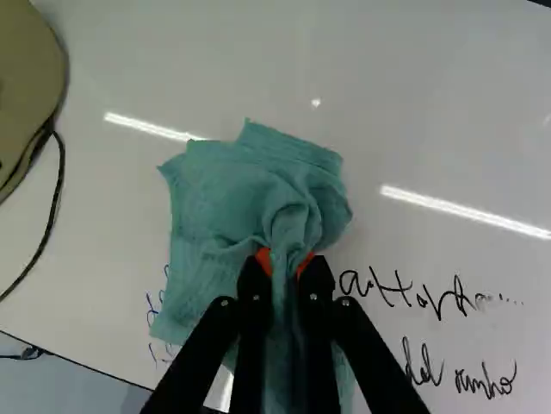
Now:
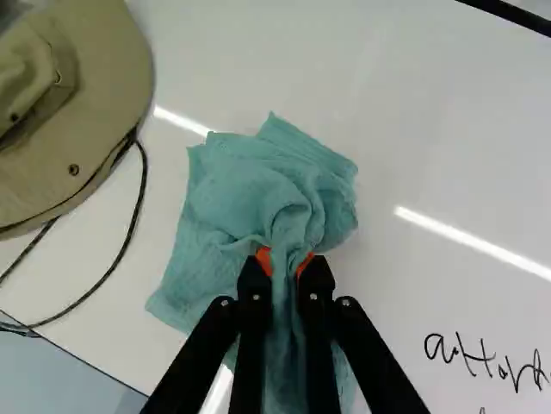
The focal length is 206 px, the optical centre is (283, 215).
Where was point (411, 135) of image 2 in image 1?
[315, 89]
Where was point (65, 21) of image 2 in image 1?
out of view
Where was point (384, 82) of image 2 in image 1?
[287, 41]
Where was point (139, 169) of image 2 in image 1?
[57, 158]
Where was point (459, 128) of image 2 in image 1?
[362, 76]
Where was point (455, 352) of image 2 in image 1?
[371, 284]
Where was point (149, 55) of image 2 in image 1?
[59, 51]
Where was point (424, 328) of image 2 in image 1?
[338, 266]
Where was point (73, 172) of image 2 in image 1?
out of view
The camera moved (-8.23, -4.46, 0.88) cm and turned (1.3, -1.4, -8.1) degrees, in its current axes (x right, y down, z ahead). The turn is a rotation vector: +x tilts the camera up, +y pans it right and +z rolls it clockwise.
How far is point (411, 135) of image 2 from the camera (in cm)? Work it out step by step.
Same point in image 1: (315, 89)
Lens distortion: small
Corrected for the turn = (315, 89) rotated by (-1.3, 1.4, 8.1) degrees = (337, 101)
Parallax in x = 337 - 411 = -74 px
Pixels from centre = 337 - 283 = 54 px
Depth = (focal length * move right - pixels from centre * move ahead) / parallax = (206 * (-8.23) - 54 * 0.88) / (-74) = (-1695.38 - 47.52) / (-74) = -1742.9 / (-74) = 23.6 cm
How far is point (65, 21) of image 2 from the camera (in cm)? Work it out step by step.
Same point in image 1: out of view, so can't triangulate
Depth ~ 20.7 cm
